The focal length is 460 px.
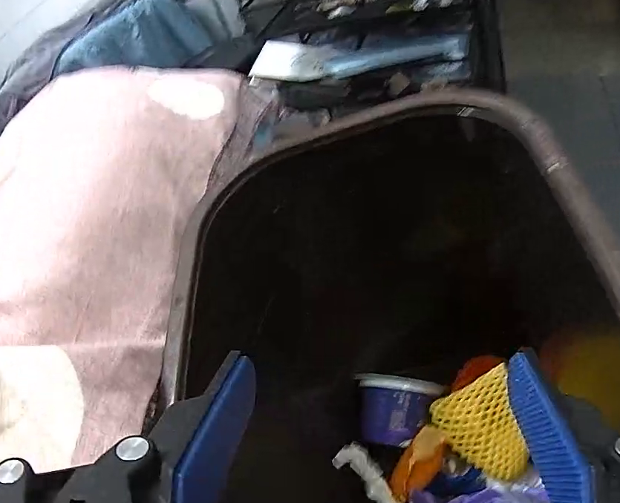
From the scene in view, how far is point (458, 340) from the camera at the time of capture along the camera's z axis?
0.42 metres

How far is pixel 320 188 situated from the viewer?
0.31m

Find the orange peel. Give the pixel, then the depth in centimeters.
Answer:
(419, 462), 35.3 centimeters

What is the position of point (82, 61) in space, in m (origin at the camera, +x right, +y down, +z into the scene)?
(-0.555, -0.438, 0.922)

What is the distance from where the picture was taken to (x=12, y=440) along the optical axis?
14.1 cm

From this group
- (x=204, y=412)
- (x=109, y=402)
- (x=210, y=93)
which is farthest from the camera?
(x=210, y=93)

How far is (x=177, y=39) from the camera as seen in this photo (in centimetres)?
117.3

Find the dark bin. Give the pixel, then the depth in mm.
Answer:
[566, 180], 185 mm

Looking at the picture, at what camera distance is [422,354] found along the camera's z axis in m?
0.44

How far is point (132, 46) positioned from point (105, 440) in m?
1.14

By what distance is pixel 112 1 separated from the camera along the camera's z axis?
3.431ft

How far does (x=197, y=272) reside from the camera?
244mm

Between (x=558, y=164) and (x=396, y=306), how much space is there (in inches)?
8.73

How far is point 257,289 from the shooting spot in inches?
12.11

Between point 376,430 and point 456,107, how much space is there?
0.949ft

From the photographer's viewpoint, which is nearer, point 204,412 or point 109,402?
point 204,412

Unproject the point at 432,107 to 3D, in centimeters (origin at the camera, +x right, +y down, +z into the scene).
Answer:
(7.3, -8.8, 26.2)

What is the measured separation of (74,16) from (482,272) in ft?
4.02

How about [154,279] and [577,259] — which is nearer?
[577,259]
